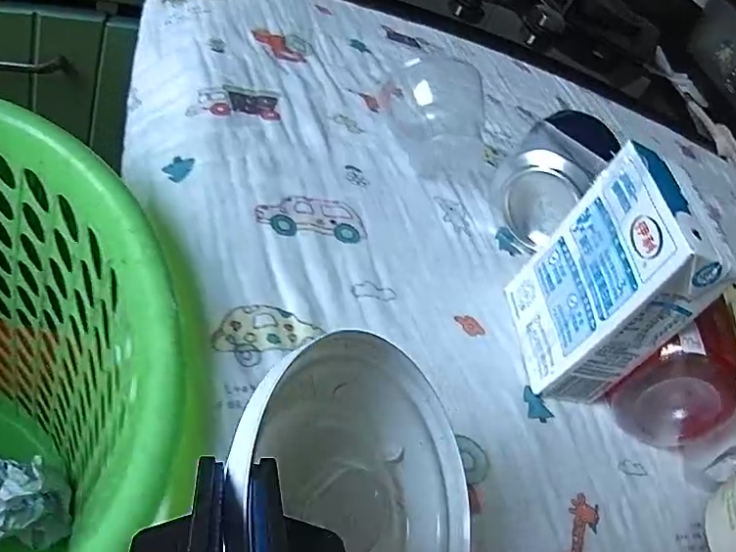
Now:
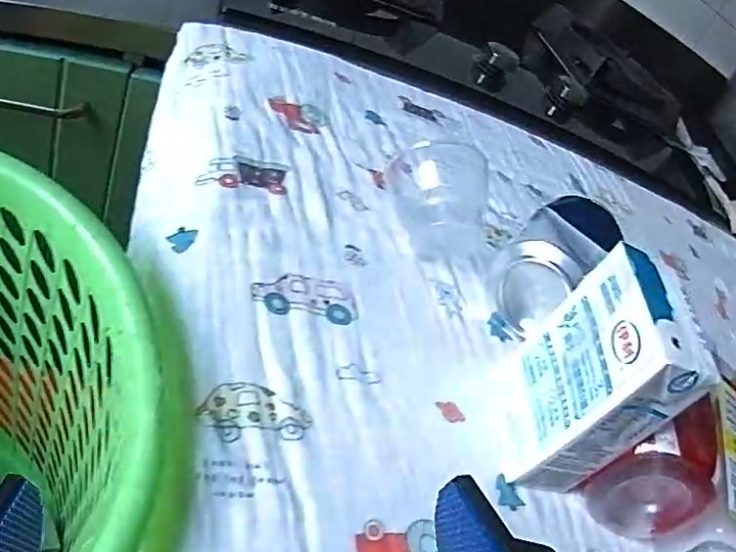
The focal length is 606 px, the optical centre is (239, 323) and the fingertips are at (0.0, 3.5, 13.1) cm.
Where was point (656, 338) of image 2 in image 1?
[677, 229]
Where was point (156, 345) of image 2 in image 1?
[165, 269]
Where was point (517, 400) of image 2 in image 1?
[536, 310]
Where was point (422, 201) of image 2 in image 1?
[418, 118]
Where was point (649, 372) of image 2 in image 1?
[674, 264]
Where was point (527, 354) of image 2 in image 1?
[542, 262]
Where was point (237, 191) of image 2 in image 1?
[230, 118]
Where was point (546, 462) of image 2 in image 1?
[574, 368]
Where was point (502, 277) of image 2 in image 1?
[506, 191]
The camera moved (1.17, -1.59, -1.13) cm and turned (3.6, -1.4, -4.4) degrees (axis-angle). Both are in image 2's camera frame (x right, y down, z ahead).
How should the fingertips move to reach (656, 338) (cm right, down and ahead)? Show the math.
In image 1: (677, 229)
Lens distortion: too large to triangulate
Depth by eye ≈ 18.4 cm
Right of the camera ≈ 15.3 cm
Down from the camera ≈ 0.5 cm
From the fingertips = (right, down, depth) − fingertips = (15.3, 0.5, 18.4) − (0.0, 3.5, 13.1) = (15.3, -3.0, 5.3) cm
Would the fingertips close on that exact spot? no
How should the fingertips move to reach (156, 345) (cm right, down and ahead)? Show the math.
In image 1: (165, 269)
Lens distortion: small
Corrected for the turn = (165, 269) rotated by (-3.6, 1.4, 4.4) degrees = (183, 302)
Shift in y = 302 − 345 = -43 px
Pixels from centre = 302 − 323 = -21 px
Depth = (focal length × move down − pixels from centre × move ahead) ÷ shift = (606 × (-1.59) − (-21) × (-1.13)) ÷ (-43) = (-963.54 − 23.73) ÷ (-43) = -987.27 ÷ (-43) = 23.0 cm
Right of the camera = (x − centre x) × depth ÷ focal length = (156 − 239) × 23.0 ÷ 606 = -3.2 cm
Down from the camera = (y − centre y) × depth ÷ focal length = (345 − 323) × 23.0 ÷ 606 = 0.8 cm
From the fingertips = (right, down, depth) − fingertips = (-3.2, 0.8, 23.0) − (0.0, 3.5, 13.1) = (-3.2, -2.7, 9.9) cm
Would the fingertips close on that exact spot? no
